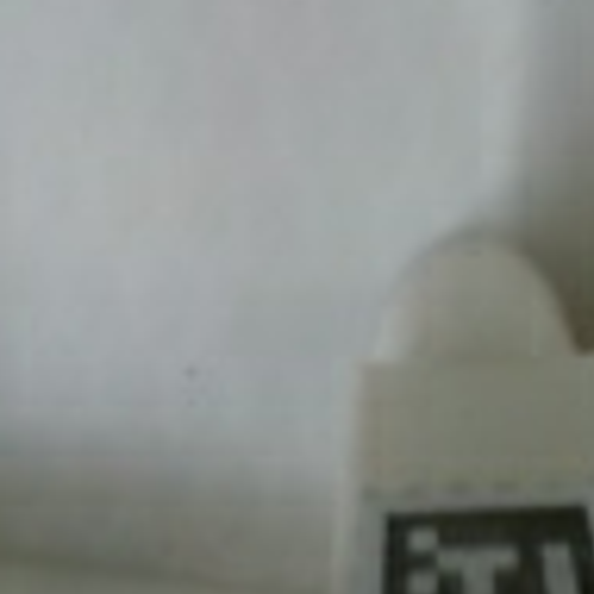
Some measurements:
The spot at pixel 115,447 lies at roughly 6.3 inches from the camera.
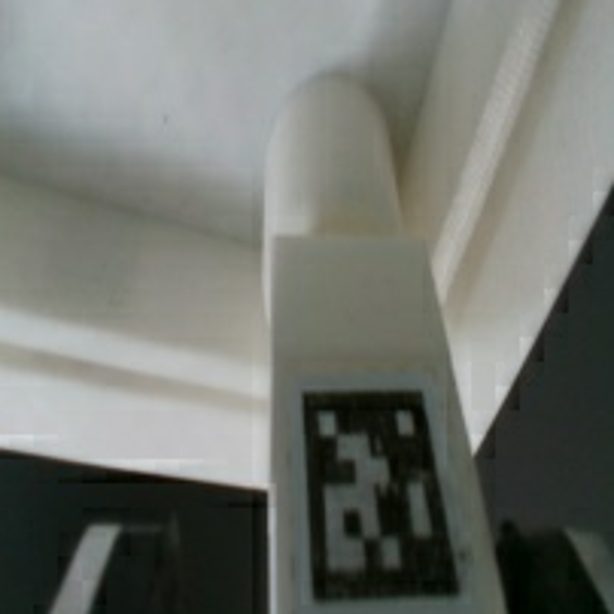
The spot at pixel 110,44 lies at roughly 4.5 inches from the camera.
